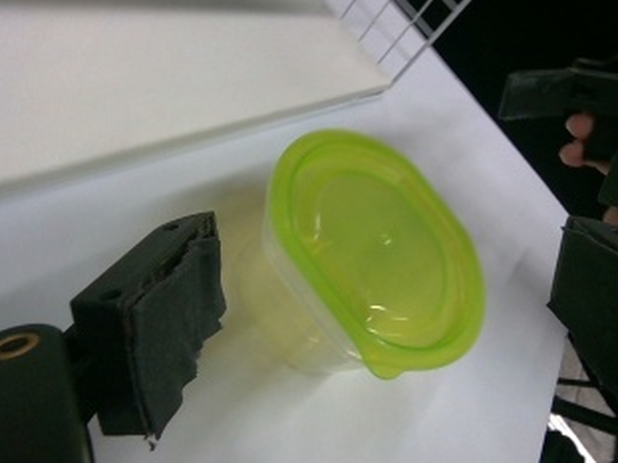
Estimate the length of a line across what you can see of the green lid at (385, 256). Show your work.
Actual size ≈ 10.2 cm
Endpoints: (299, 139), (459, 357)
Size in pixels = √((459 − 299)² + (357 − 139)²) = 270 px
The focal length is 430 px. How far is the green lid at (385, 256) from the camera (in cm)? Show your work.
Distance from the camera = focal length × actual size ÷ size in pixels = 430 × 10.2 ÷ 270 = 16.2 cm
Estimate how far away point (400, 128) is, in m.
0.36
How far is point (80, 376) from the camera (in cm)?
6.6
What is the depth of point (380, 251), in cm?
17.3
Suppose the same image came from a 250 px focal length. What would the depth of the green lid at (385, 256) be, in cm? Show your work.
Distance from the camera = focal length × actual size ÷ size in pixels = 250 × 10.2 ÷ 270 = 9.4 cm
